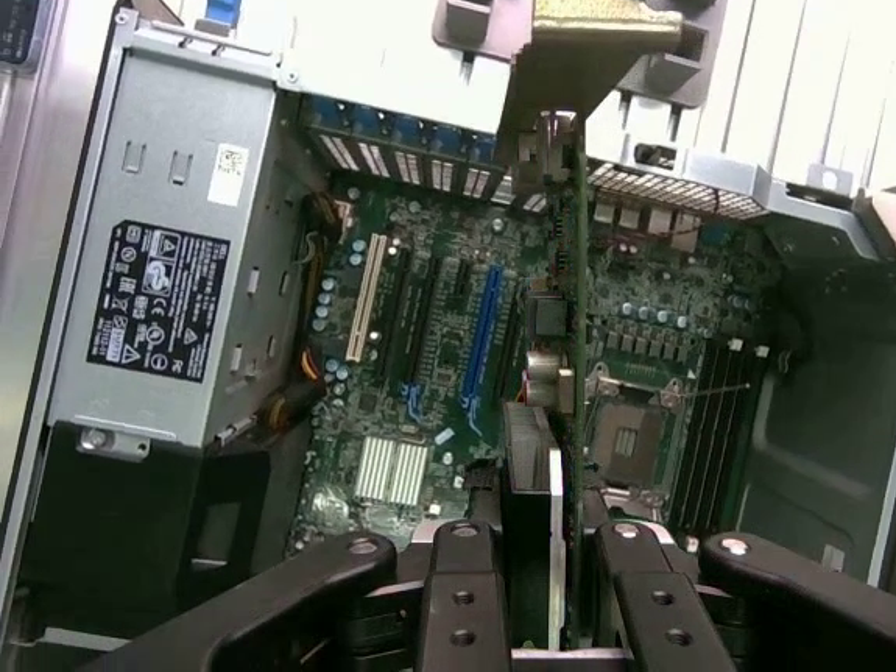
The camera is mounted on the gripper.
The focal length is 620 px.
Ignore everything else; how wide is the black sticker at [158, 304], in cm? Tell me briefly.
I'd say 5 cm.
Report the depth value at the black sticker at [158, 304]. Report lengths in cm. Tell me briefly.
Approximately 27 cm.
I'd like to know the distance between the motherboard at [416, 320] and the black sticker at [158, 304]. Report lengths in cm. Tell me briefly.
It's about 18 cm.
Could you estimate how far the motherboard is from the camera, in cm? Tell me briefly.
Approximately 42 cm.
